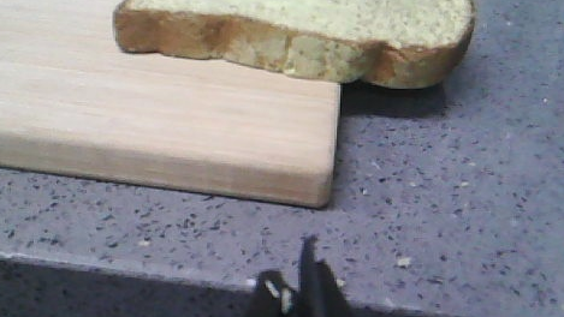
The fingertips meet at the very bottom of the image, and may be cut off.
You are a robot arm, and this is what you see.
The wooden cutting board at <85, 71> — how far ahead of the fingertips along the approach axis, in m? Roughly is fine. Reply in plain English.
Along the tool axis, the wooden cutting board at <85, 71> sits beyond the tool tip by 0.13m.
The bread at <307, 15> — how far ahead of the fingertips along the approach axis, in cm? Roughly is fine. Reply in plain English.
To be level with the bread at <307, 15>, the gripper must still advance 15cm.
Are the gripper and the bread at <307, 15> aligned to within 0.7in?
no
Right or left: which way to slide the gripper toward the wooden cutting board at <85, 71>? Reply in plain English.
With the gripper as reference, the wooden cutting board at <85, 71> sits to the left.
